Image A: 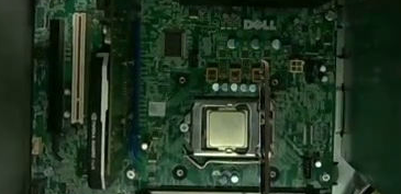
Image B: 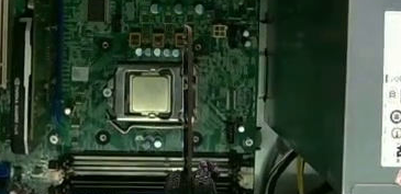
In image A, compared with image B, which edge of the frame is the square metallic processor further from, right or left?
left

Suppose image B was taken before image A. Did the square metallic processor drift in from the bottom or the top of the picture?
the top

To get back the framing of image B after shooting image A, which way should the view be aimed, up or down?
down

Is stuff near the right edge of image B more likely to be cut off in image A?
yes

